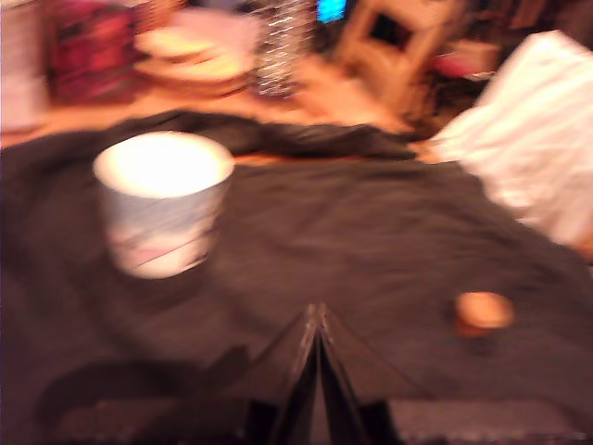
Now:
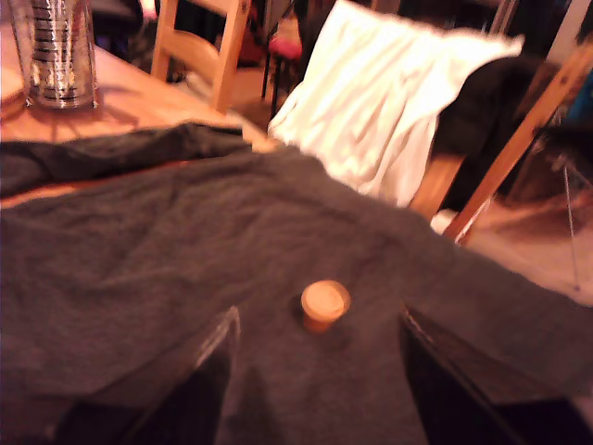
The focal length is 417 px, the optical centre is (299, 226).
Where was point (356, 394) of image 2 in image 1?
[496, 400]
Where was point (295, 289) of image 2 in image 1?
[448, 293]
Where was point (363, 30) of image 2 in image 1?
[560, 64]
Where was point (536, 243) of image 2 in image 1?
out of view
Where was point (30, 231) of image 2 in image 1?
[241, 188]
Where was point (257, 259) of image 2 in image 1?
[416, 258]
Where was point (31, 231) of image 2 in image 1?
[242, 189]
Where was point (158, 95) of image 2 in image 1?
[341, 96]
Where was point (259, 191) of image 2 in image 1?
[424, 199]
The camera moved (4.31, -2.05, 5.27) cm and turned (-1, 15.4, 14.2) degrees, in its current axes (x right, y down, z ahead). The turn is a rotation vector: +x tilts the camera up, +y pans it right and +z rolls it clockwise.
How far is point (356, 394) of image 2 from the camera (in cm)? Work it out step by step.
In image 1: (496, 400)
Lens distortion: small
Corrected for the turn = (496, 400) rotated by (1, -15.4, -14.2) degrees = (403, 341)
Shift in y = 341 − 394 = -53 px
Pixels from centre = 341 − 226 = 115 px
Depth = (focal length × move down − pixels from centre × move ahead) / shift = (417 × (-2.05) − 115 × 5.27) / (-53) = (-854.85 − 606.05) / (-53) = -1460.9 / (-53) = 27.6 cm
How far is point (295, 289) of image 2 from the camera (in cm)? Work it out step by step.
In image 1: (448, 293)
Lens distortion: small
Corrected for the turn = (448, 293) rotated by (1, -15.4, -14.2) degrees = (341, 259)
Shift in x = 341 − 295 = 46 px
Pixels from centre = 341 − 299 = 42 px
Depth = (focal length × move right − pixels from centre × move ahead) / shift = (417 × 4.31 − 42 × 5.27) / 46 = (1797.27 − 221.34) / 46 = 1575.93 / 46 = 34.3 cm
